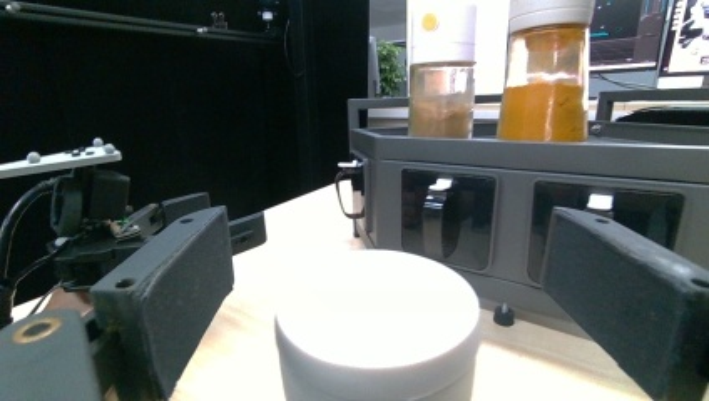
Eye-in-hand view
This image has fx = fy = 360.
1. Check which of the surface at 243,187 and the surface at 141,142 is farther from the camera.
the surface at 243,187
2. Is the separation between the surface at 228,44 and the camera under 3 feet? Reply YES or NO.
NO
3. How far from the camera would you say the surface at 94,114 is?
about 3.6 feet
